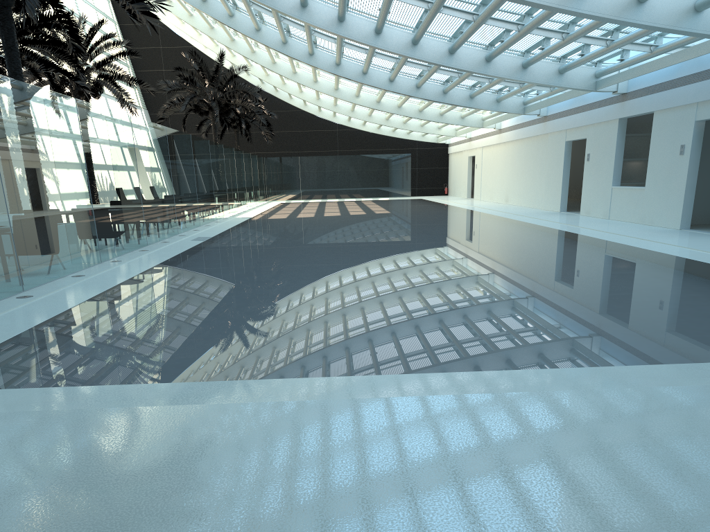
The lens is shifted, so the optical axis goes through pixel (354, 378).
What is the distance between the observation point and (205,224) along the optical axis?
19.4 metres

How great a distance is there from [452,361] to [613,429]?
1.58m

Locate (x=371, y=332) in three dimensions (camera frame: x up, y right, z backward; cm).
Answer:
(42, 15, -554)

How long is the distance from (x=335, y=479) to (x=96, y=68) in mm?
22513

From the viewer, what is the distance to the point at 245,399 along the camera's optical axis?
3.87 metres

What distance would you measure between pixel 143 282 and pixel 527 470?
7229mm

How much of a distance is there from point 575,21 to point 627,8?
305cm

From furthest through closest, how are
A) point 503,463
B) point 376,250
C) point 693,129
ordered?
point 693,129
point 376,250
point 503,463

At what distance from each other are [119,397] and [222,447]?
1.23 meters

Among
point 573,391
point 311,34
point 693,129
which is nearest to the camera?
point 573,391

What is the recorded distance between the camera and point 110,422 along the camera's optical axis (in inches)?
138

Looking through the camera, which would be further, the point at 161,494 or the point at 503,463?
the point at 503,463

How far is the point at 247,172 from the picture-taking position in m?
30.0

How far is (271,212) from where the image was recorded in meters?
26.6

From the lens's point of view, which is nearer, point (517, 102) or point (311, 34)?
point (311, 34)

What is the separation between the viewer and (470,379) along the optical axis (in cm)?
417

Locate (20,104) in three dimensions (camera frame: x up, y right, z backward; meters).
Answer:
(3.63, -4.44, -8.01)

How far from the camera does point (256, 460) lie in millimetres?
2971

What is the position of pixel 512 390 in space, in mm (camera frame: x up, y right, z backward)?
(-77, 1012, -3897)

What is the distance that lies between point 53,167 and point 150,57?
33.6 metres

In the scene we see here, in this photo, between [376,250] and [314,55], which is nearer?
[376,250]

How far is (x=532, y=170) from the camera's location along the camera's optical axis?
76.6ft

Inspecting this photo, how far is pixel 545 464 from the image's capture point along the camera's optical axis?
9.36 feet
